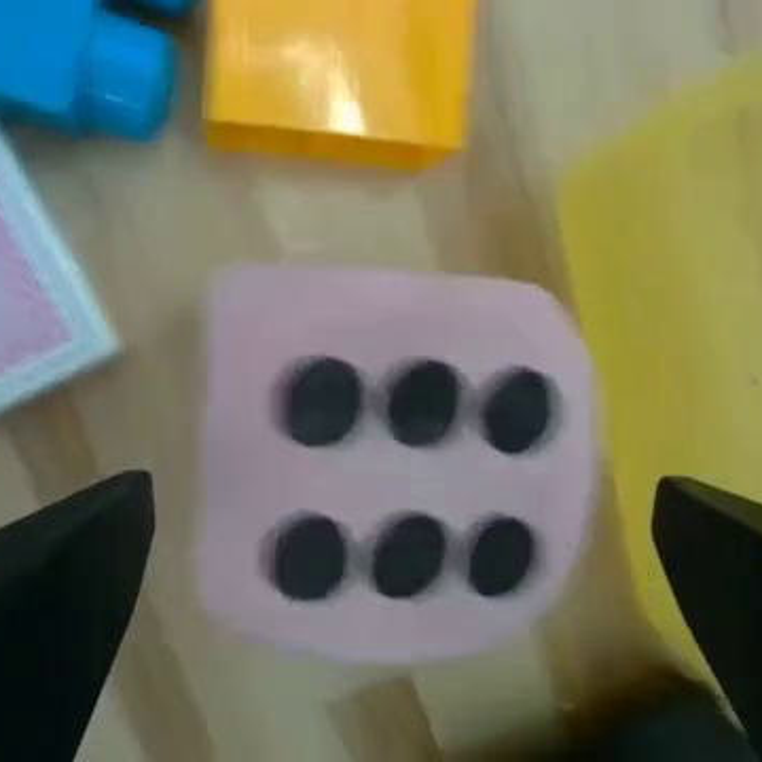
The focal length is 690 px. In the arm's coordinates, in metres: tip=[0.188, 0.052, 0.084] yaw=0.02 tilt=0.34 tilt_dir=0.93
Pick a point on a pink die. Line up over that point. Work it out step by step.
Pink die: pixel (401, 454)
Going straight down, the gripper lands at: (376, 474)
Offset right in the picture ≈ 0.005 m
Offset up in the picture ≈ 0.004 m
Picture right, in the arm's axes = (cos(yaw), sin(yaw)) = (cos(0.02), sin(0.02)) = (1.000, 0.020)
Picture up, in the arm's axes = (-sin(yaw), cos(yaw)) = (-0.020, 1.000)
Move = offset right × picture right + offset up × picture up = 0.005 × (1.000, 0.020) + 0.004 × (-0.020, 1.000) = (0.005, 0.004) m
Target = tip + move = (0.188, 0.052) + (0.005, 0.004) = (0.193, 0.056) m
Distance to move = √(0.005² + 0.004²) = 0.006 m
Lined up before the move (within 0.02 m)? 0.006 < 0.02, so yes
